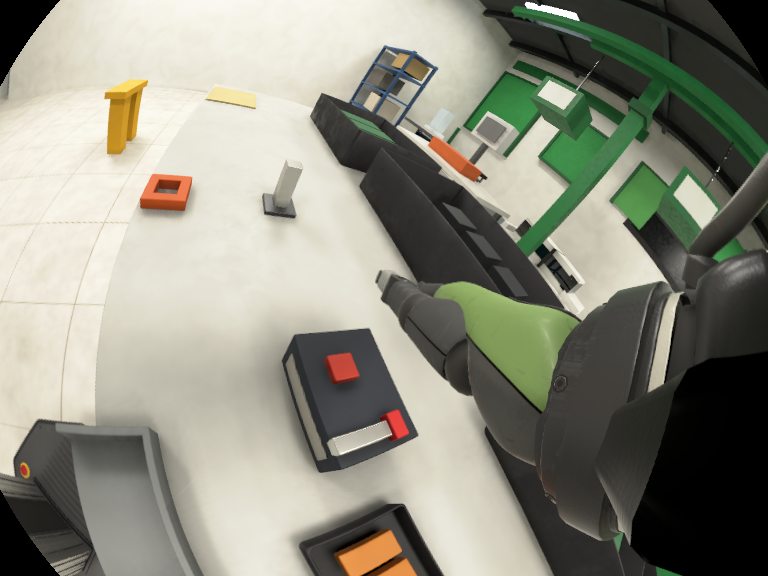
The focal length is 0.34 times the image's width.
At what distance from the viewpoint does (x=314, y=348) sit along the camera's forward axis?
0.235 metres

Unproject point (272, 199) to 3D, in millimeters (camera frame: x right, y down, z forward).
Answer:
(-203, -161, 428)

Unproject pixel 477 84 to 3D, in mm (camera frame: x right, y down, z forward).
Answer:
(2238, -4870, 4642)

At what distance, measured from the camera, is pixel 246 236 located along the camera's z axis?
0.356m

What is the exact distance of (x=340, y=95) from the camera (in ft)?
13.222

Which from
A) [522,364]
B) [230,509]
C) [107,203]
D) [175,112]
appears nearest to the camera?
[522,364]

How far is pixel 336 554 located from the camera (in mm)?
141

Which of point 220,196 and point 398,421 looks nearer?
point 398,421

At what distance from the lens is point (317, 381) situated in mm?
214

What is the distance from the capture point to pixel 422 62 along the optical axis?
3156mm

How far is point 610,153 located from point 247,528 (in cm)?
349.7

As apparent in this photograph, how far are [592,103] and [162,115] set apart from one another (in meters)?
6.989

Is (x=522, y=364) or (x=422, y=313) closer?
(x=522, y=364)

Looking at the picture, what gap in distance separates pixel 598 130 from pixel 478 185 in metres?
3.421

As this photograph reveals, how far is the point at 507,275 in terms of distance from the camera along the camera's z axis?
0.635 m

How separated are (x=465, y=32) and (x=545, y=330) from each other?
6.562m

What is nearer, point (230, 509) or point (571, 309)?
point (230, 509)

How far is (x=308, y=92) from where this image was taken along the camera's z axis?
3.737 meters

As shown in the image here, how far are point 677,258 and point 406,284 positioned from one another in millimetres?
5144

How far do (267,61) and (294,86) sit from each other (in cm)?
73.5

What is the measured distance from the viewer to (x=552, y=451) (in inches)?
1.51

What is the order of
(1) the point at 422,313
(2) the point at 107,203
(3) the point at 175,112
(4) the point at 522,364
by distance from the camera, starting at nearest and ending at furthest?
(4) the point at 522,364 → (1) the point at 422,313 → (2) the point at 107,203 → (3) the point at 175,112

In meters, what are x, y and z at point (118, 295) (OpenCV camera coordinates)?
(-0.302, 0.009, 0.187)
